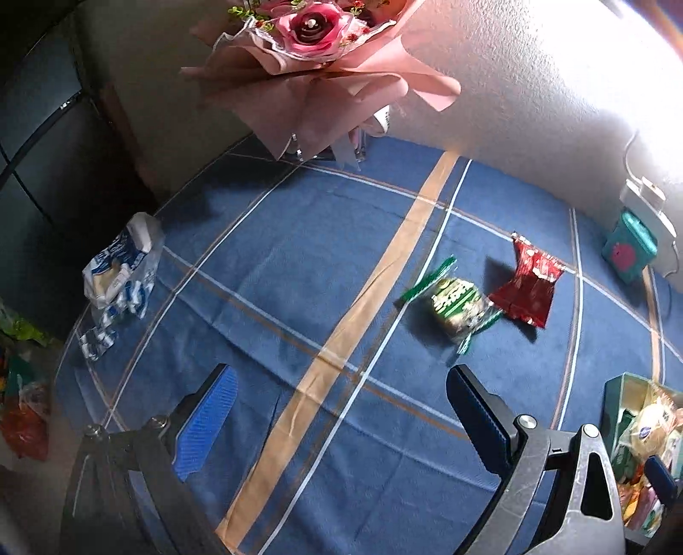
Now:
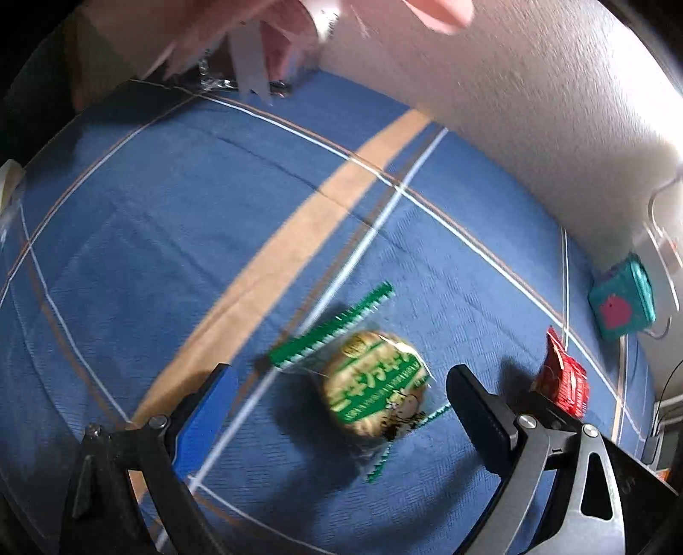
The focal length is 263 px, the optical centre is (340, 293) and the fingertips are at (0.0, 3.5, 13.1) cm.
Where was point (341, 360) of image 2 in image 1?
[437, 290]
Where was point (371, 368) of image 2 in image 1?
[452, 292]
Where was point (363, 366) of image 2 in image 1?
[447, 291]
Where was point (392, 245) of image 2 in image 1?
[451, 240]
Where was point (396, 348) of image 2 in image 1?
[462, 283]
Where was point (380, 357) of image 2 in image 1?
[455, 287]
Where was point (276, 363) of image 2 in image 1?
[406, 300]
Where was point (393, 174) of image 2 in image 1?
[443, 201]
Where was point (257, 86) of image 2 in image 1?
[348, 157]
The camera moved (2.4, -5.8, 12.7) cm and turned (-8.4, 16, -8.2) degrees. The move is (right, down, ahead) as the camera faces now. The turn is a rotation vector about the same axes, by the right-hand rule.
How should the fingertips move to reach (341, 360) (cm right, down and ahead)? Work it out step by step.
In image 1: (437, 290)
Lens distortion: small
With the camera's turn undone = (437, 290) rotated by (8.4, -16, 8.2) degrees = (362, 260)
Parallax in y = 260 − 360 = -100 px
Pixels from centre = 260 − 293 = -33 px
Depth = (focal length × move down − pixels from centre × move ahead) / parallax = (263 × (-5.8) − (-33) × 12.7) / (-100) = (-1525.4 − (-419.1)) / (-100) = -1106.3 / (-100) = 11.1 cm
Right of the camera = (x − centre x) × depth / focal length = (341 − 340) × 11.1 / 263 = 0.0 cm
Down from the camera = (y − centre y) × depth / focal length = (360 − 293) × 11.1 / 263 = 2.8 cm
Offset = (right, down, depth) − fingertips = (0.0, 2.8, 11.1) − (0.0, 3.5, 13.1) = (0.0, -0.7, -2.0) cm
Between the fingers? maybe
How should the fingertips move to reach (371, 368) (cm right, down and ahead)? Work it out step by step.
In image 1: (452, 292)
Lens distortion: small
With the camera's turn undone = (452, 292) rotated by (8.4, -16, 8.2) degrees = (375, 264)
Parallax in y = 264 − 368 = -104 px
Pixels from centre = 264 − 293 = -29 px
Depth = (focal length × move down − pixels from centre × move ahead) / parallax = (263 × (-5.8) − (-29) × 12.7) / (-104) = (-1525.4 − (-368.3)) / (-104) = -1157.1 / (-104) = 11.1 cm
Right of the camera = (x − centre x) × depth / focal length = (371 − 340) × 11.1 / 263 = 1.3 cm
Down from the camera = (y − centre y) × depth / focal length = (368 − 293) × 11.1 / 263 = 3.2 cm
Offset = (right, down, depth) − fingertips = (1.3, 3.2, 11.1) − (0.0, 3.5, 13.1) = (1.3, -0.3, -2.0) cm
Between the fingers? yes
